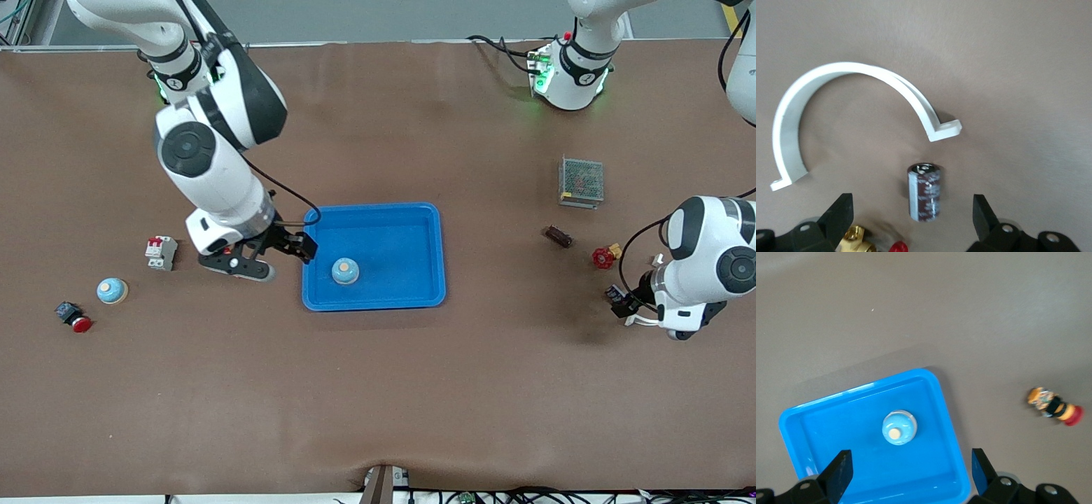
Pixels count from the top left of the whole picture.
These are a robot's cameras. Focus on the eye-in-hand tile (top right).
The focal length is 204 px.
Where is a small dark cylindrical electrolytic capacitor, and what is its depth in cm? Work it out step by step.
Pixel: (924, 192)
Endpoints: (924, 162), (924, 221)
Size in the image = 221 - 162 = 59 px
Actual size ≈ 5.3 cm
Depth = focal length · actual size / size in the image = 204 · 5.3 / 59 = 18.3 cm
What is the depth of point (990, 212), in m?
0.122
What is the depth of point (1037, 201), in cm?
19.4
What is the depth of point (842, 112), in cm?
20.3
